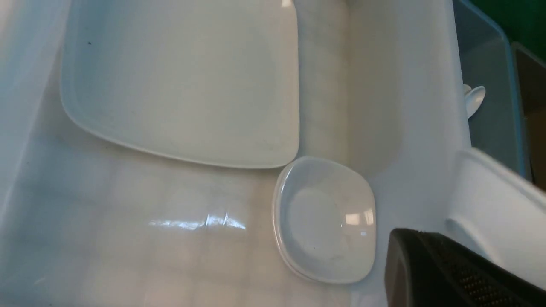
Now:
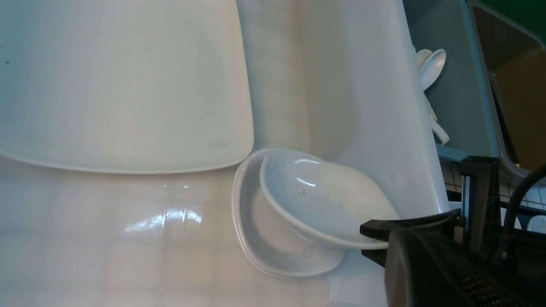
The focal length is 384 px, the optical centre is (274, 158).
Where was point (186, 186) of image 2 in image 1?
[231, 181]
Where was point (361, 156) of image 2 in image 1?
[399, 177]
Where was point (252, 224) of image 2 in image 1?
[288, 226]
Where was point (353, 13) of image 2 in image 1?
[407, 40]
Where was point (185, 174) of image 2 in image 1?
[231, 170]
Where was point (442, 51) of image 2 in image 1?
[483, 88]
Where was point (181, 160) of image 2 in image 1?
[230, 156]
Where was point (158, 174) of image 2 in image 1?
[207, 166]
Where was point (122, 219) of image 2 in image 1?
[171, 203]
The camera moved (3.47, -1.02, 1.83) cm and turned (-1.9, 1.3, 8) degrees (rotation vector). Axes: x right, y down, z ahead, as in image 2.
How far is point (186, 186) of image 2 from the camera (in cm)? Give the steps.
In image 1: (231, 181)
Lens distortion: small
Corrected for the turn = (231, 181) rotated by (1.9, -1.3, -8) degrees = (225, 175)
Parallax in x = 225 − 186 = 39 px
Pixels from centre = 225 − 274 = -49 px
Depth = (focal length × move right − pixels from centre × move ahead) / parallax = (384 × 3.47 − (-49) × 1.83) / 39 = (1332.48 − (-89.67)) / 39 = 1422.15 / 39 = 36.5 cm
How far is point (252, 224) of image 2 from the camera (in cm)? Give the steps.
In image 1: (288, 226)
Lens distortion: small
Corrected for the turn = (288, 226) rotated by (1.9, -1.3, -8) degrees = (288, 211)
Parallax in x = 288 − 252 = 36 px
Pixels from centre = 288 − 274 = 14 px
Depth = (focal length × move right − pixels from centre × move ahead) / parallax = (384 × 3.47 − 14 × 1.83) / 36 = (1332.48 − 25.62) / 36 = 1306.86 / 36 = 36.3 cm
